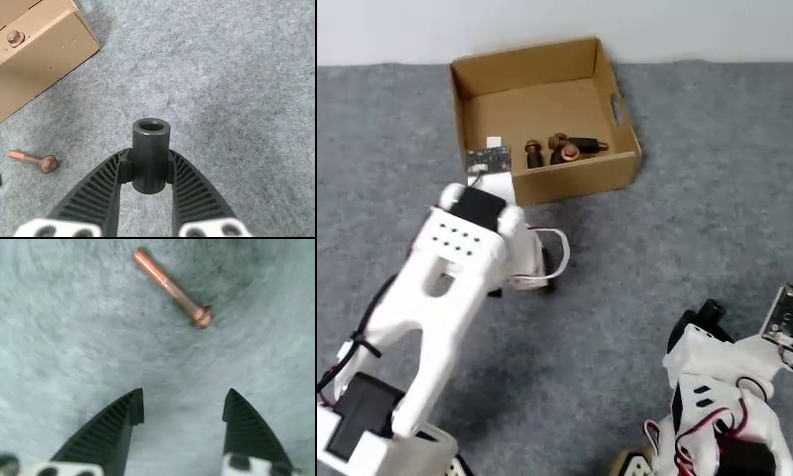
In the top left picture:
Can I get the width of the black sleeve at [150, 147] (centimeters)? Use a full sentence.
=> A gripper closing on the black sleeve at [150, 147] needs an opening of about 2.0 cm.
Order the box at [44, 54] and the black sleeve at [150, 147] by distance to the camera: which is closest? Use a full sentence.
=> Of the box at [44, 54] and the black sleeve at [150, 147], the one in front from the camera's view is the black sleeve.
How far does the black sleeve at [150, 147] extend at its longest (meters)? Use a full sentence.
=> The true length of the black sleeve at [150, 147], not its pixel size, is 0.043 m.
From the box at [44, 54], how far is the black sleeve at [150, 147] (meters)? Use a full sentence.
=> The estimated distance from the black sleeve at [150, 147] to the box at [44, 54] is 0.224 m.
